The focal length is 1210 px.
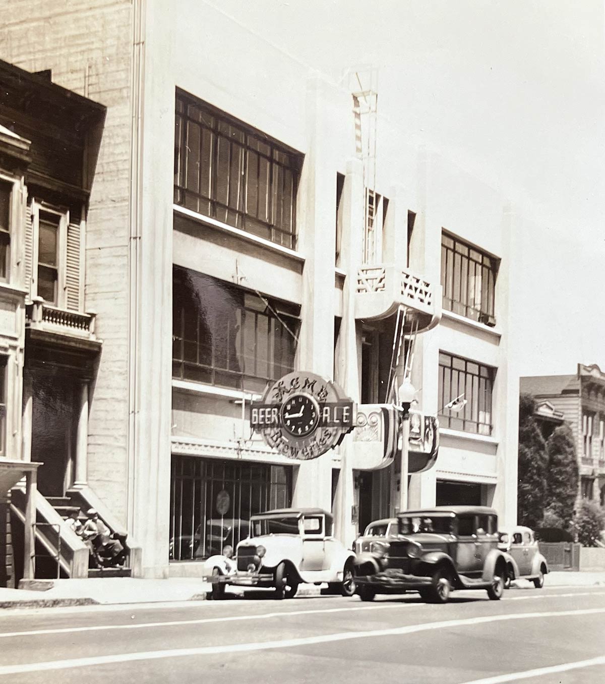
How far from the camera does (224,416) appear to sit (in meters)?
31.1

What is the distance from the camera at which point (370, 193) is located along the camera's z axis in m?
39.6

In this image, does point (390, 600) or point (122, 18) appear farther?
point (122, 18)

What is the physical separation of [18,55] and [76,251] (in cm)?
523

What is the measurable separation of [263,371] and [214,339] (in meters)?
2.01

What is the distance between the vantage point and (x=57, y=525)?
25.2m

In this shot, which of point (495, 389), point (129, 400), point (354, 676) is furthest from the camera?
point (495, 389)

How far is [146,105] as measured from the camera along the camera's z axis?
28.4 m

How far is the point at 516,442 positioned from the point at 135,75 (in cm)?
2744

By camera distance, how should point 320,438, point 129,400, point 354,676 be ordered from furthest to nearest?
1. point 320,438
2. point 129,400
3. point 354,676

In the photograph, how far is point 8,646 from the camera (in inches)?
519

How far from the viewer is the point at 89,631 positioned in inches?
582

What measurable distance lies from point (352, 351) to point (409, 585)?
16282 millimetres

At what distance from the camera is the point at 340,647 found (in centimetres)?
1380

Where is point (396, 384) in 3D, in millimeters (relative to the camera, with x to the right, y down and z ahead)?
(3070, 1398, 39719)

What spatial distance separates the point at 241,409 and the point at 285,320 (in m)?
3.80

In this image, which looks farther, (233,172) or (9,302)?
(233,172)

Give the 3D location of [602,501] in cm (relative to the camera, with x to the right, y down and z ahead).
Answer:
(1443, 767, 5816)

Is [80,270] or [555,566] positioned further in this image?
[555,566]

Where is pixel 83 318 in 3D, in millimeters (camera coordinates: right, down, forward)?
(-5072, -543, 28016)

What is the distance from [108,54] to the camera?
2909 cm

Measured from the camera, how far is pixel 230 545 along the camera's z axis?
1180 inches

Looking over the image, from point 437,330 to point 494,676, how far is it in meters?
32.5
